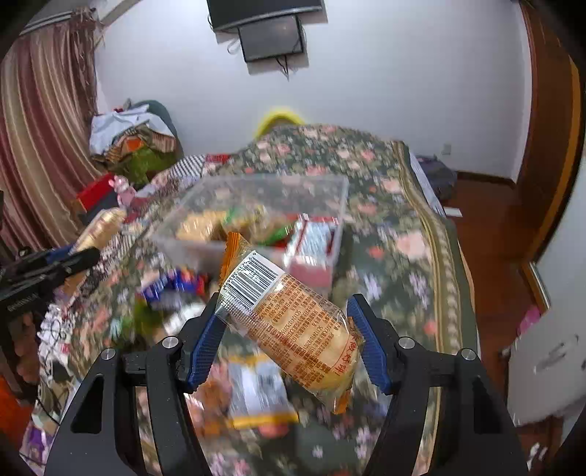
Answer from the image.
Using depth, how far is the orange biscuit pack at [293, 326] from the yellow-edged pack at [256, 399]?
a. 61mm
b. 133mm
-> b
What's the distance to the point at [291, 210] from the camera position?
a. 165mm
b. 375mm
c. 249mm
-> b
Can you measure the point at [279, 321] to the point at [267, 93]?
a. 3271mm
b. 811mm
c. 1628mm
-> c
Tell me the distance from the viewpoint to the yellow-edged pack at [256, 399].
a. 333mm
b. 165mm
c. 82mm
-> b
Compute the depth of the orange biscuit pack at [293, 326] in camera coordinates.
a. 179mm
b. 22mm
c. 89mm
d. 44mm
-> c
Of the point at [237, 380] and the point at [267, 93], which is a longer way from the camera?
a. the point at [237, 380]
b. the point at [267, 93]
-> b
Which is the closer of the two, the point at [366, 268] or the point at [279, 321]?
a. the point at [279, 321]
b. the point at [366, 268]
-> a
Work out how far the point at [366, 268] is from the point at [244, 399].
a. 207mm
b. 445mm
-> a
